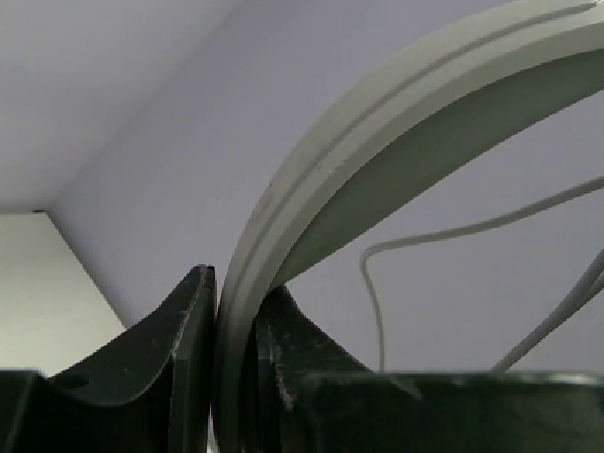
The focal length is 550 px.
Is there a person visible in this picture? No, there is no person in view.
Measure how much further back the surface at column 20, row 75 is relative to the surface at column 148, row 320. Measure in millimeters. Around 573 millimetres
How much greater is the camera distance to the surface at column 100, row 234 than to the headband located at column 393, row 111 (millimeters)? Around 893 millimetres
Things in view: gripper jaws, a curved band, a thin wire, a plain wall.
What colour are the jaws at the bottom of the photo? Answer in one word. Black
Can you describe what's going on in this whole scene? A dark gripper at the bottom of the view is close to a large, pale grey curved band that sweeps up to the right. Thin grey wires bend across the right side. Behind them are plain, pale surfaces, with a cream area on the left.
